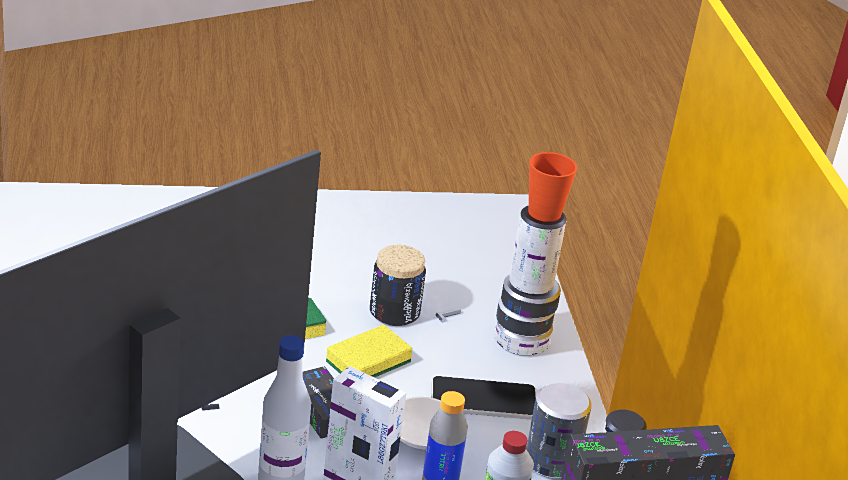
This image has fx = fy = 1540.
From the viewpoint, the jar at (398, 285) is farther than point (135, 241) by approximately fifty-four centimetres.
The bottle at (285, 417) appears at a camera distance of one hundred ninety centimetres.
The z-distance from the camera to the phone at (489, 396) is two hundred eighteen centimetres.
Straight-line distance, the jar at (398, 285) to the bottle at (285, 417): forty-two centimetres.
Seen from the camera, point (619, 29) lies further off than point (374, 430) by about three hundred thirty-six centimetres.
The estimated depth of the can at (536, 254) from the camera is two hundred nineteen centimetres.
